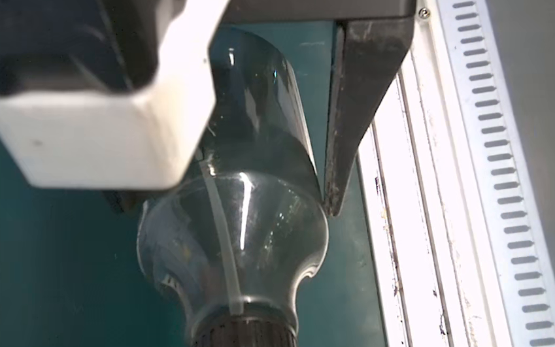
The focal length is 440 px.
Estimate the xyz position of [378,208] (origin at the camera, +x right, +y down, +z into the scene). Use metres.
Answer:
(0.081, 0.026, 0.362)

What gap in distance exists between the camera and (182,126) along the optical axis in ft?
0.23

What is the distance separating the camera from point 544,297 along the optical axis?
340mm

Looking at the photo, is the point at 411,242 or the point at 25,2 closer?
the point at 25,2

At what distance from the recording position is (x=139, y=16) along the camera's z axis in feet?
0.19

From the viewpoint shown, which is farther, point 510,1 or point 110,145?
point 510,1

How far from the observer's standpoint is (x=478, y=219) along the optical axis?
1.158 feet

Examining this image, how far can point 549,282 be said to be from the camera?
34.1 cm

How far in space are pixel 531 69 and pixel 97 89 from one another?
0.39 m

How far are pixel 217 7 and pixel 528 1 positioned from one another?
39.3cm

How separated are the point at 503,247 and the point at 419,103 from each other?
0.12 m

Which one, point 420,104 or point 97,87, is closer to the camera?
point 97,87

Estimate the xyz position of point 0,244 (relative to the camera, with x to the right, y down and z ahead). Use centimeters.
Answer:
(-24.6, 5.8, 38.7)

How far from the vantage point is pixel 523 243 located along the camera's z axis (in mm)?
346

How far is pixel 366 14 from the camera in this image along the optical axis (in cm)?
12.8

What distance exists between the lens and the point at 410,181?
363 mm

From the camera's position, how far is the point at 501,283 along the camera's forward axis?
1.128 ft

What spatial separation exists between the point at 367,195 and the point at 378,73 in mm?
233

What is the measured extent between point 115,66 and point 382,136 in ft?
1.07

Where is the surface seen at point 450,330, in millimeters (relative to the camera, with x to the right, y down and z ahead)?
(129, 109, 344)

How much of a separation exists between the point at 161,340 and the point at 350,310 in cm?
15.3
